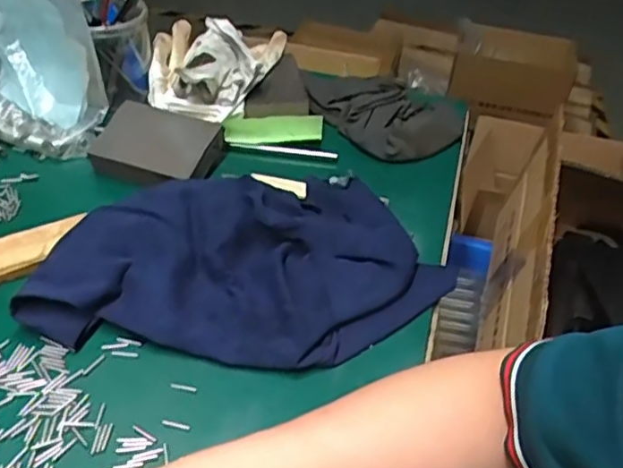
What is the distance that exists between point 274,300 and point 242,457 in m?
0.152

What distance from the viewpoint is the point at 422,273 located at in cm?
47.5

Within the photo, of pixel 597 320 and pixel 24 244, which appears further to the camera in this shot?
pixel 597 320

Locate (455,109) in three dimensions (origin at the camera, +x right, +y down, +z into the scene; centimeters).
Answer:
(16.3, -14.1, 70.2)

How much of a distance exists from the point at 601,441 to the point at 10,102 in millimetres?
563

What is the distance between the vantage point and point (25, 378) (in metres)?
0.397

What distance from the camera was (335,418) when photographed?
1.064ft

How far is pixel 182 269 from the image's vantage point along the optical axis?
44.9 centimetres

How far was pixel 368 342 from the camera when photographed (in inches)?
16.97

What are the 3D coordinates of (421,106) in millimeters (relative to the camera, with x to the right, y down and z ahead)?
(115, -134, 651)

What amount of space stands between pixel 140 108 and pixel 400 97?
0.846 ft

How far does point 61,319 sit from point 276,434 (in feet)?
0.593

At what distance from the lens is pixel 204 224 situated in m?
0.479

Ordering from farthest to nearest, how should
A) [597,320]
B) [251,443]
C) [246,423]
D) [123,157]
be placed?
1. [597,320]
2. [123,157]
3. [246,423]
4. [251,443]

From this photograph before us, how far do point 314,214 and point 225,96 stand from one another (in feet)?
0.582

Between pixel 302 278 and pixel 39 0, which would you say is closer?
pixel 302 278

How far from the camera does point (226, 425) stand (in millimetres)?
381

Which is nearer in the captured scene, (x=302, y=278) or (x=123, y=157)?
(x=302, y=278)

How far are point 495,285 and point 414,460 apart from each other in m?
0.487

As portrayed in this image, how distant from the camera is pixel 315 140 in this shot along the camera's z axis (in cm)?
60.2

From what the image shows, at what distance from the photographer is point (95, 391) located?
393 millimetres

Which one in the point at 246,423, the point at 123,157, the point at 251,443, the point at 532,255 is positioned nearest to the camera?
the point at 251,443

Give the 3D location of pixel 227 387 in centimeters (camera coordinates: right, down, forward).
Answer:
(-5.4, 9.8, 39.9)
